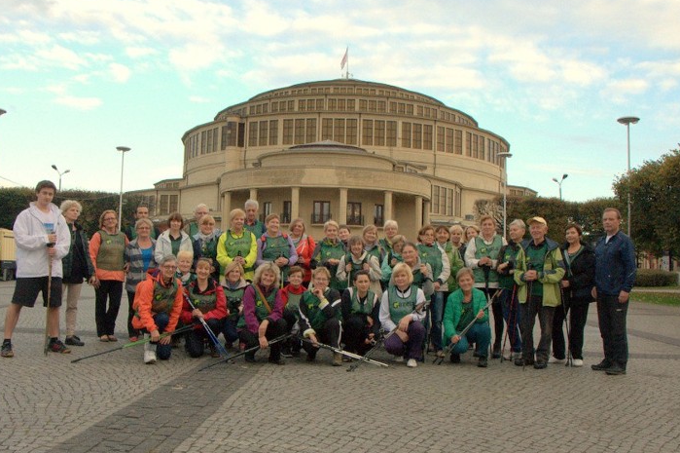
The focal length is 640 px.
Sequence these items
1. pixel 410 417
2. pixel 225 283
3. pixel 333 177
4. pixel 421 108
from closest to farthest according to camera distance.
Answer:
pixel 410 417
pixel 225 283
pixel 333 177
pixel 421 108

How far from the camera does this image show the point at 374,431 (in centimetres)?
516

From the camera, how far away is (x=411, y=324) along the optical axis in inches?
339

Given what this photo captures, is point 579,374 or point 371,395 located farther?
point 579,374

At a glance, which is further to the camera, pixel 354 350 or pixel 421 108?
pixel 421 108

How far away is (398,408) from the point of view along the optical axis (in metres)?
5.98

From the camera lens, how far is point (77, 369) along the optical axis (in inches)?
293

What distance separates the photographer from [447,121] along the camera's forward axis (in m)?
78.7

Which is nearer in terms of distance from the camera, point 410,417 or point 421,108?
point 410,417

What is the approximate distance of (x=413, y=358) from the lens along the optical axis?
8614 millimetres

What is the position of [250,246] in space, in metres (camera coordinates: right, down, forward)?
(-1.36, 0.31, 9.79)

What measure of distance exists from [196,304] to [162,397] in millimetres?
2802

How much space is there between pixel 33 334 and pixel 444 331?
6720mm

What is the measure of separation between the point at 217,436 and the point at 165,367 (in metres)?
3.30

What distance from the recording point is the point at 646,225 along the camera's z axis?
37455 mm

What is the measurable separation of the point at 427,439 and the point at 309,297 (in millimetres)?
4020

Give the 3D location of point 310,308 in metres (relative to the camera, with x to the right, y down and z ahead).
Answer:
(-0.40, 1.11, 8.76)

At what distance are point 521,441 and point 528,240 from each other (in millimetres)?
4813

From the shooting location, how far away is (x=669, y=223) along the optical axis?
1239 inches

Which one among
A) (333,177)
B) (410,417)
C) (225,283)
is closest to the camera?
(410,417)

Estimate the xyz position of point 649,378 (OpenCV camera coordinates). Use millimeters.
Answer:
(3915, 1920, 8118)

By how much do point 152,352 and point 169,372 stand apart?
728 millimetres

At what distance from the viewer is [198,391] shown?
6499 mm
